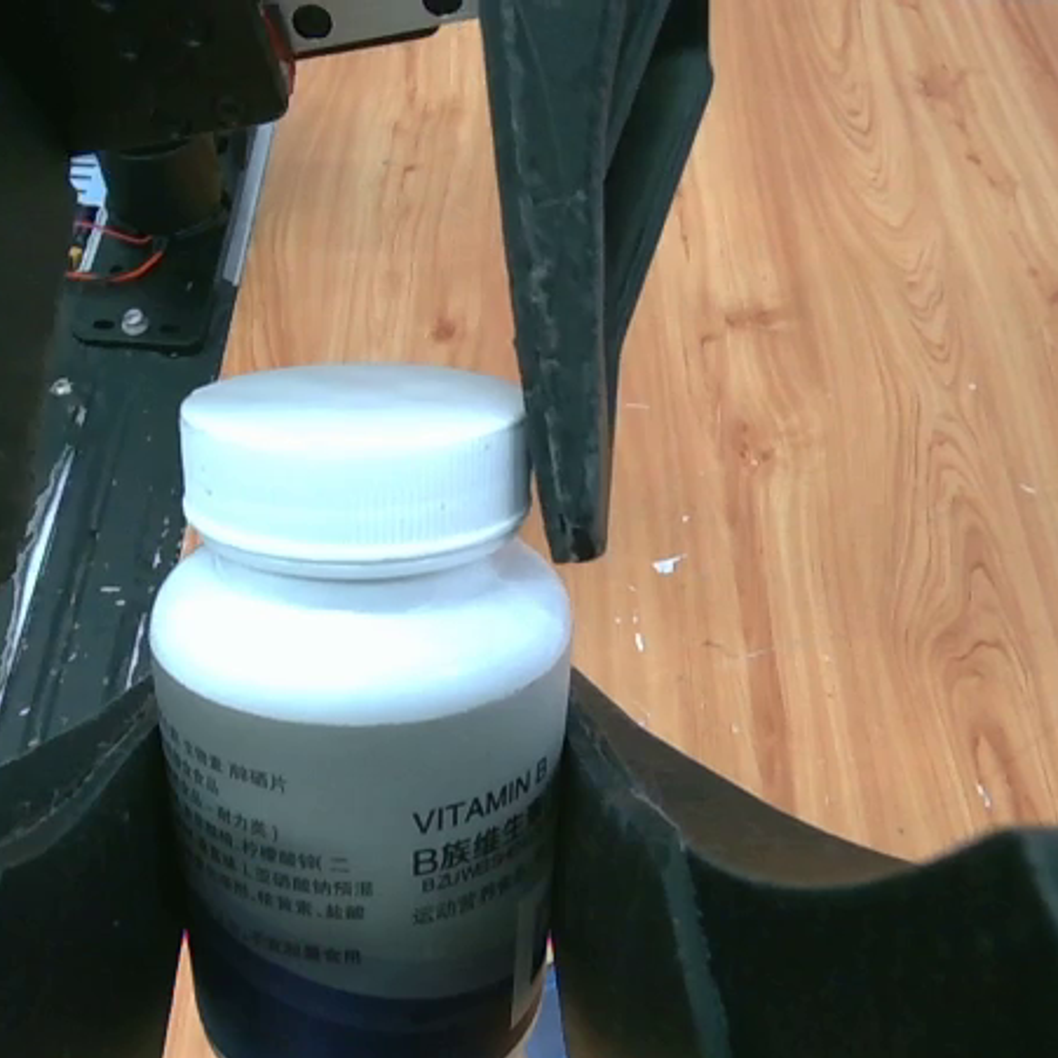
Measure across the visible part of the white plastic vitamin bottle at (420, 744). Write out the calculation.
Actual span ~ 4.5 cm
Edges: (165, 744), (561, 744)
Span in pixels = 561 - 165 = 396 px
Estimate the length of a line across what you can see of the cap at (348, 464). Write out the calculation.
Actual span ~ 3.4 cm
Edges: (186, 474), (523, 454)
Span in pixels = sqrt((523 - 186)**2 + (474 - 454)**2) = 338 px
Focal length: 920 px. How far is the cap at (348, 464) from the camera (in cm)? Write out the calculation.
Distance from the camera = focal length * actual span / span in pixels = 920 * 3.4 / 338 = 9.3 cm
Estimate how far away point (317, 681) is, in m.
0.089
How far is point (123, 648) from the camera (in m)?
0.402
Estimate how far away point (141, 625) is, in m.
0.408
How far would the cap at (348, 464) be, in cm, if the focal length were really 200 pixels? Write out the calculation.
Distance from the camera = focal length * actual span / span in pixels = 200 * 3.4 / 338 = 2.0 cm
